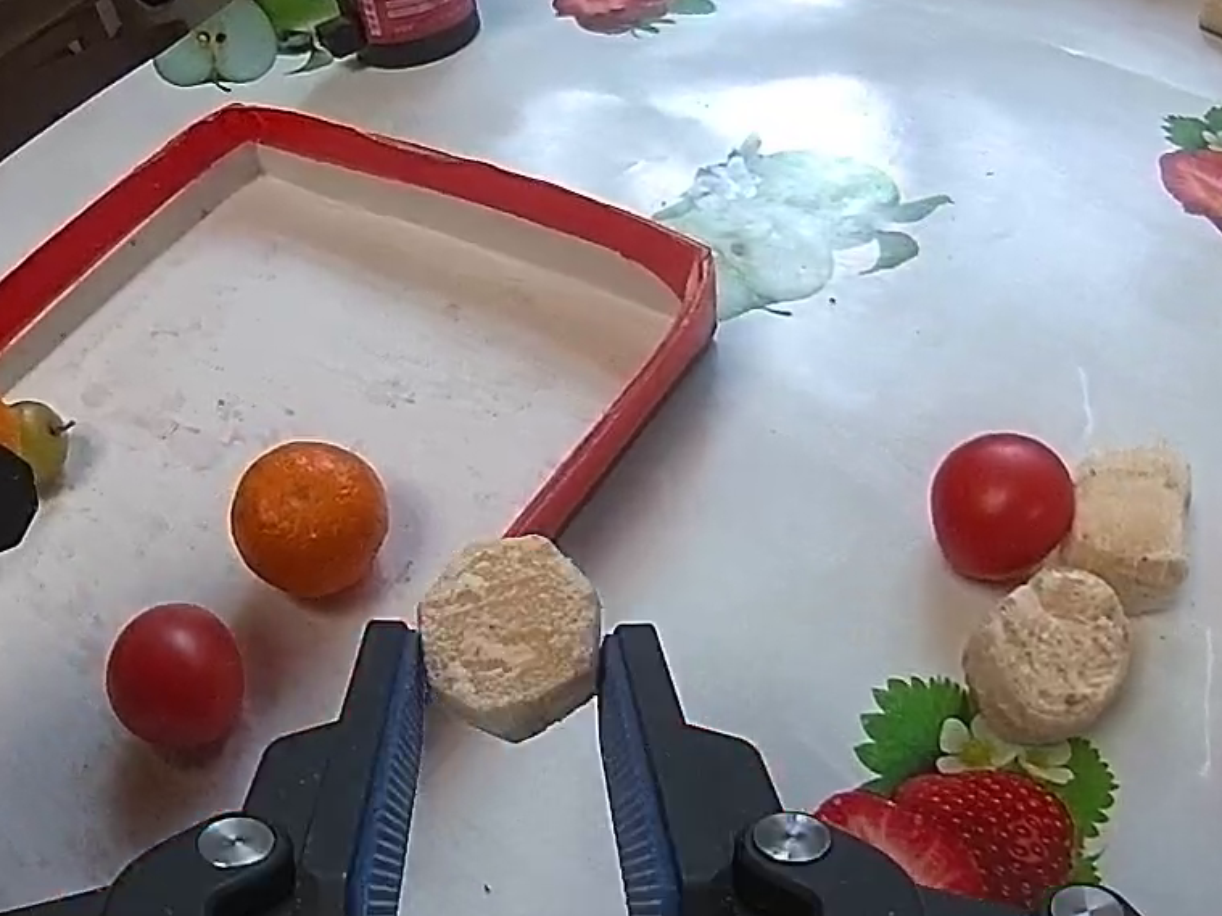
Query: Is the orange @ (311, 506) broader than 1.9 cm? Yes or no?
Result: yes
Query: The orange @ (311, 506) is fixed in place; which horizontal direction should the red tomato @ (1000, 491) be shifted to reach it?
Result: left
